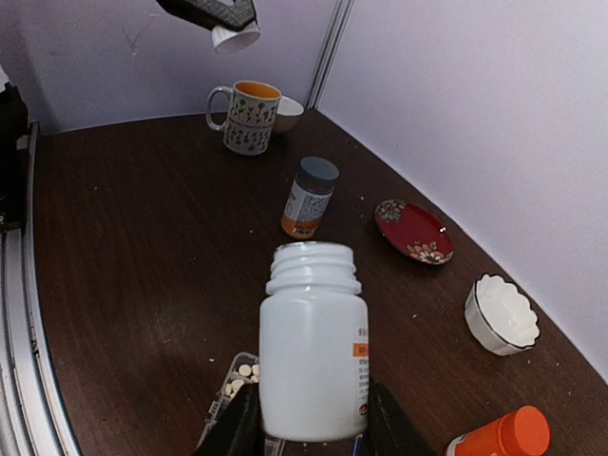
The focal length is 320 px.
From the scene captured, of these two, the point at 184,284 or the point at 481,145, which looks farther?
the point at 481,145

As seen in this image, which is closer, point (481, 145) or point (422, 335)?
point (422, 335)

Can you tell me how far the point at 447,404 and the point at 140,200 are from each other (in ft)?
1.589

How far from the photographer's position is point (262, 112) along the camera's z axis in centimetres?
52.1

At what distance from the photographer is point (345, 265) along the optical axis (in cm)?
9.2

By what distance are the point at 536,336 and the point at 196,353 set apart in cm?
46.4

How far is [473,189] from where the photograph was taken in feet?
2.000

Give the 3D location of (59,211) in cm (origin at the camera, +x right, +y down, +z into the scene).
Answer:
(-34.2, -2.0, 35.0)

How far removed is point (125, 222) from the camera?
378 millimetres

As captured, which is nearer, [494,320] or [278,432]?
[278,432]

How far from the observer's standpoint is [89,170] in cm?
42.5

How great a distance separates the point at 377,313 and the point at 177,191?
13.10 inches

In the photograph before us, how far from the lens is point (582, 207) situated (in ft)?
1.443

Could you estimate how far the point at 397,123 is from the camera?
2.355 feet

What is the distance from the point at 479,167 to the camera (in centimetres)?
59.1

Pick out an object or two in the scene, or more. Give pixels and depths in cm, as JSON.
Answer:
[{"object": "patterned mug", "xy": [245, 117], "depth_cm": 52.1}, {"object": "uncapped white bottle", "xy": [313, 343], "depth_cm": 7.9}]

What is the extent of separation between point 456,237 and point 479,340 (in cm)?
25.0

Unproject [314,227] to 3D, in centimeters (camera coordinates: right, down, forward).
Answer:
(0.8, 0.2, 44.9)
